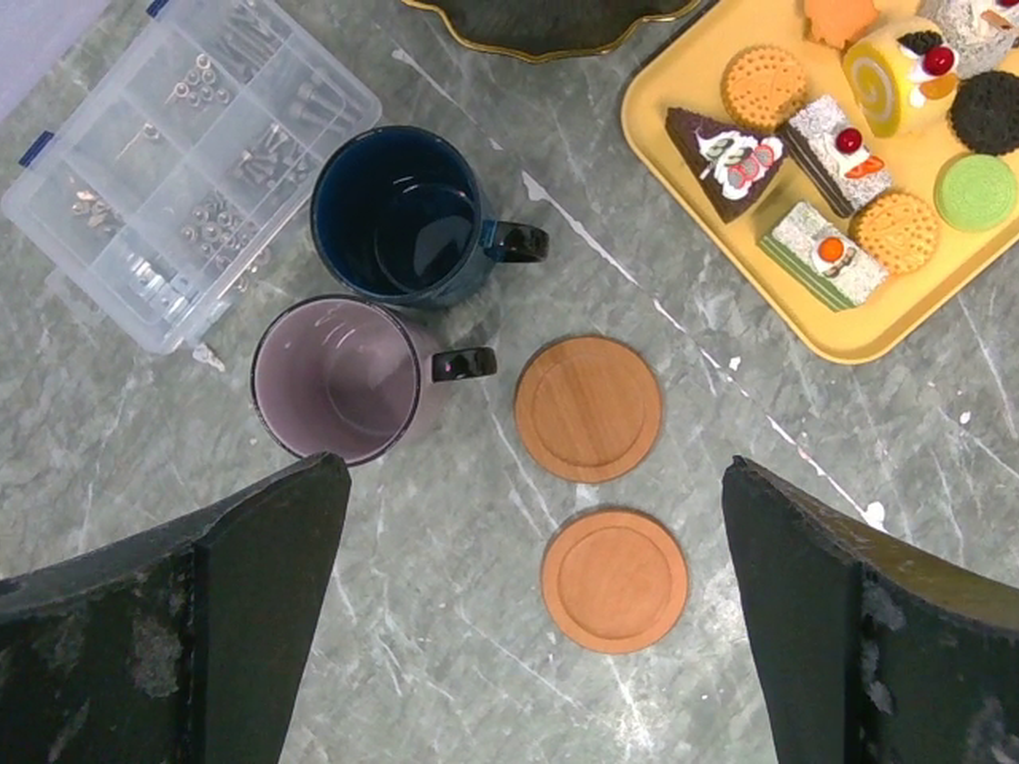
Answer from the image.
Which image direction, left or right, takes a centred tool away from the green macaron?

left

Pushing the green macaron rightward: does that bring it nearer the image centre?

no

